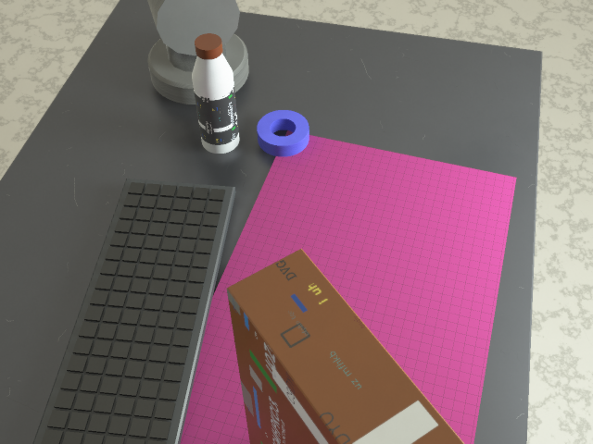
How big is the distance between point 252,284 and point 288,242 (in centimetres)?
37.4

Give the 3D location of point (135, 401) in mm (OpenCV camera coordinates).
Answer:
(-150, 168, 685)

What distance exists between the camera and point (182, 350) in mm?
716

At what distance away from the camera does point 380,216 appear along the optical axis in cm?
84.2

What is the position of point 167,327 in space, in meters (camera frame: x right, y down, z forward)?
(-0.129, 0.106, 0.735)

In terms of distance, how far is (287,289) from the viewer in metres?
0.44

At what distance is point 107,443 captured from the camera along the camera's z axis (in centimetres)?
65.7

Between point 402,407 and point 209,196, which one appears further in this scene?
point 209,196

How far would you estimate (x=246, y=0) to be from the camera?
257.3cm

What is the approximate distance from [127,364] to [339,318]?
34.7 cm

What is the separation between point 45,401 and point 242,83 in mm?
483

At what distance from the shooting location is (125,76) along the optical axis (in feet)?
3.30

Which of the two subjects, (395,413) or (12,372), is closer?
(395,413)

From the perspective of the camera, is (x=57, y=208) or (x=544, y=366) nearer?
(x=57, y=208)

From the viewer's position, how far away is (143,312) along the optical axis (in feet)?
2.44

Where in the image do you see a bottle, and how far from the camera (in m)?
[215, 96], 0.840 m

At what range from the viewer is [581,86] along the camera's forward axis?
2265mm

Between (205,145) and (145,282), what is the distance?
0.22 m
